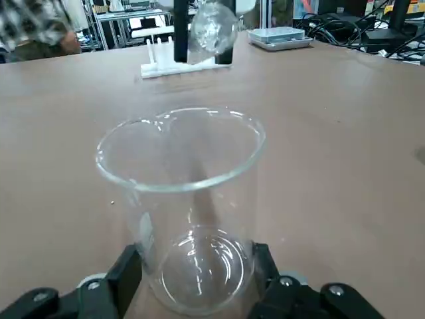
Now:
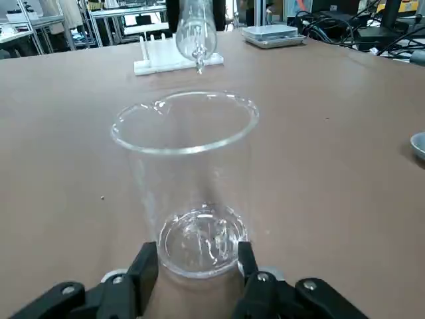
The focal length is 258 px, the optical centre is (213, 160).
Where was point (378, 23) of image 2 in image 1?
[386, 25]
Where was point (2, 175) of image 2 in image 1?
[12, 179]
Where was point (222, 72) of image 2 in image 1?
[228, 75]
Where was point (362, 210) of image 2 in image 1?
[378, 218]
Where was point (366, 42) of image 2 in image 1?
[374, 44]
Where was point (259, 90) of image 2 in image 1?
[267, 93]
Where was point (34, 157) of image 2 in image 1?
[43, 161]
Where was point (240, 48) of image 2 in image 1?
[245, 50]
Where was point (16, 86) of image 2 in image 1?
[24, 89]
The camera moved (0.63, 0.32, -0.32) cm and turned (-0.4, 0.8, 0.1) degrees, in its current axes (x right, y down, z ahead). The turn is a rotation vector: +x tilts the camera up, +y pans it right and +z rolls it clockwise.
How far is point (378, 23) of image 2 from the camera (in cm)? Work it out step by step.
In image 1: (386, 25)
Lens distortion: small
Without the rotation = (386, 25) rotated by (0.4, -0.8, -0.1) degrees = (381, 24)
Shift in x = 381 - 378 = 3 px, too small to triangulate
Depth by eye ≈ 86.2 cm
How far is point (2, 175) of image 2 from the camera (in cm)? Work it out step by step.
In image 1: (12, 179)
Lens distortion: small
Without the rotation = (12, 179) rotated by (0.4, -0.8, -0.1) degrees = (6, 178)
Shift in x = 6 - 2 = 4 px, too small to triangulate
Depth by eye ≈ 28.4 cm
